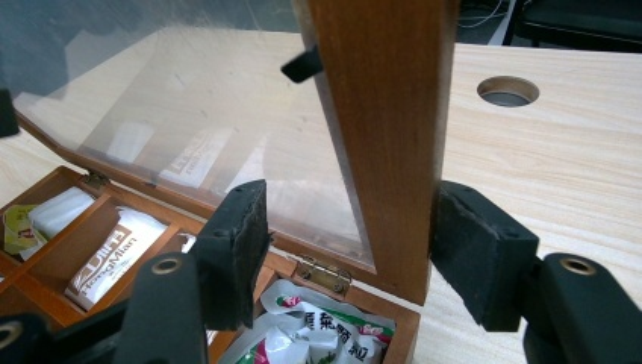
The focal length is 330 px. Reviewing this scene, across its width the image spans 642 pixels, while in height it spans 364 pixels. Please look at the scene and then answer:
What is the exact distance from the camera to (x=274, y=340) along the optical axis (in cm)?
13.3

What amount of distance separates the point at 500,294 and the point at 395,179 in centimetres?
3.3

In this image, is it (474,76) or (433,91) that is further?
(474,76)

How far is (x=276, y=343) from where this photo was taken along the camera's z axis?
0.13 meters

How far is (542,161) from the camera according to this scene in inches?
9.18

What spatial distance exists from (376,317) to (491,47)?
33.5cm

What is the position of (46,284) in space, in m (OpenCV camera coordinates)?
(-0.147, 0.055, 0.175)

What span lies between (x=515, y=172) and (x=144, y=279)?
24.2 centimetres

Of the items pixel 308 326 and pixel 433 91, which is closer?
pixel 433 91

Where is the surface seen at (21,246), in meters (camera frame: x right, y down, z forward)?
(-0.195, 0.042, 0.214)

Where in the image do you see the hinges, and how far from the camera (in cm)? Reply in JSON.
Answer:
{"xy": [321, 273], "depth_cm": 14.4}

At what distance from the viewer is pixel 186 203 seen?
6.95 inches

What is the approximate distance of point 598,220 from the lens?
19.6 centimetres

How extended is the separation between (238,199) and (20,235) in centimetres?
21.8

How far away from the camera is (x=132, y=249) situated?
19.1 centimetres

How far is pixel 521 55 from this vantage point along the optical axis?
33.0 cm

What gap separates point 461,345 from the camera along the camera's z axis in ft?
0.54
